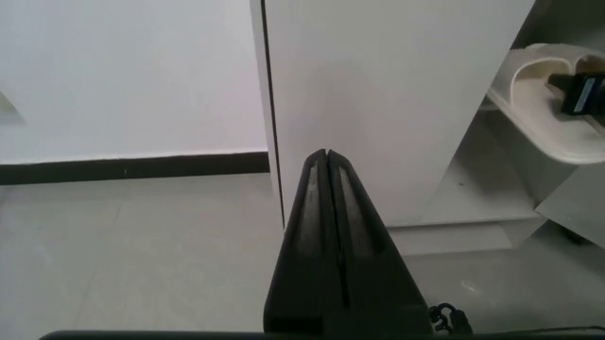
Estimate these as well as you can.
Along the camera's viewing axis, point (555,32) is 47 centimetres out.
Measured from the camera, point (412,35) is 26 centimetres away.
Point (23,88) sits 54 centimetres from the camera.
